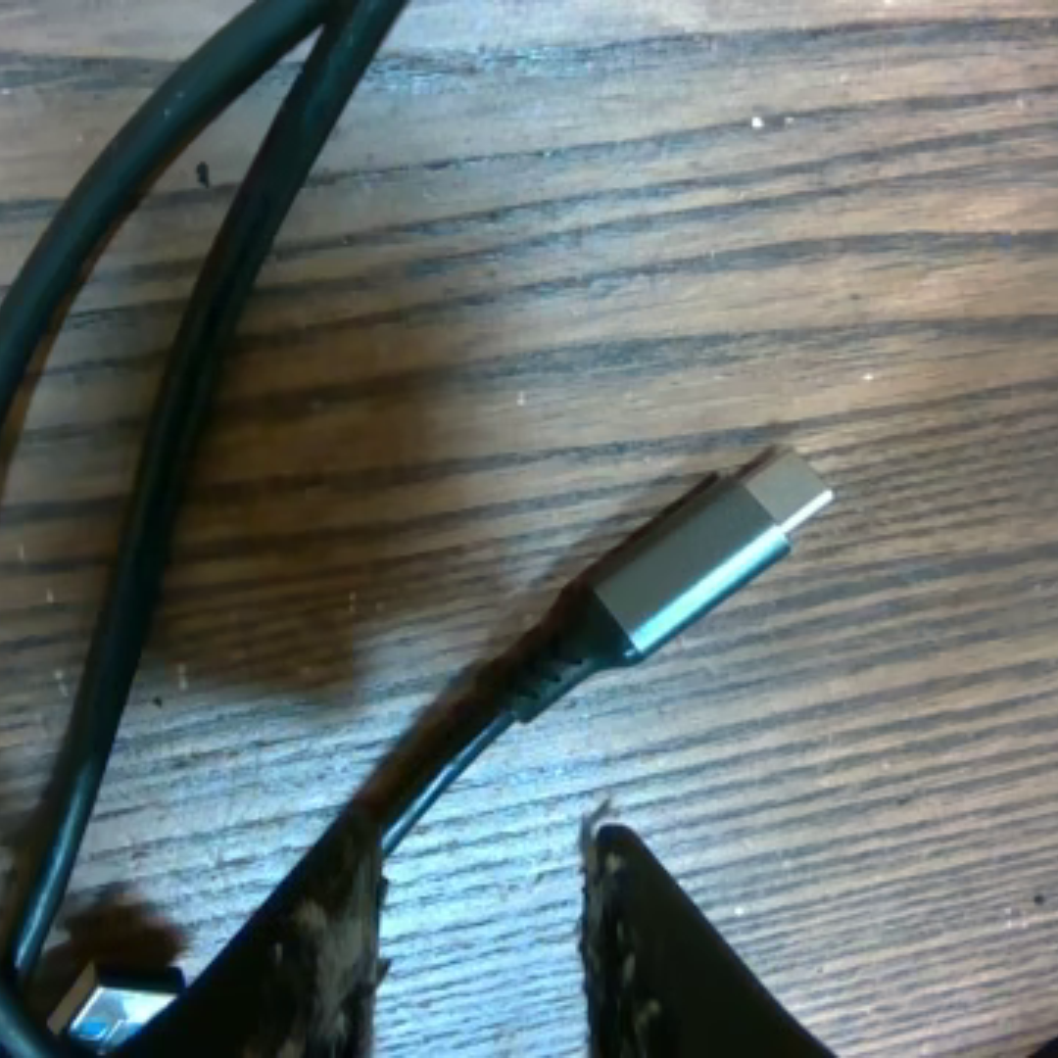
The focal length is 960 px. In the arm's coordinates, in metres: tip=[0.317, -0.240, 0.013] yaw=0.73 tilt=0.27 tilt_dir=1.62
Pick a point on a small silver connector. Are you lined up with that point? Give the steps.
Small silver connector: at (700, 553)
Spot straight below the gripper: (461, 776)
Error right in the image ≈ 0.025 m
Error up in the image ≈ 0.028 m
Image right, in the arm's axes = (cos(yaw), sin(yaw)) = (cos(0.73), sin(0.73)) = (0.745, 0.667)
Image up, in the arm's axes = (-sin(yaw), cos(yaw)) = (-0.667, 0.745)
Move = error right · image right + error up · image up = 0.025 · (0.745, 0.667) + 0.028 · (-0.667, 0.745) = (0.000, 0.038) m
Target = tip + move = (0.317, -0.240) + (0.000, 0.038) = (0.317, -0.202) m
Distance to move = √(0.000² + 0.038²) = 0.038 m
Lined up (within 0.02 m)? 0.038 ≥ 0.02, so no
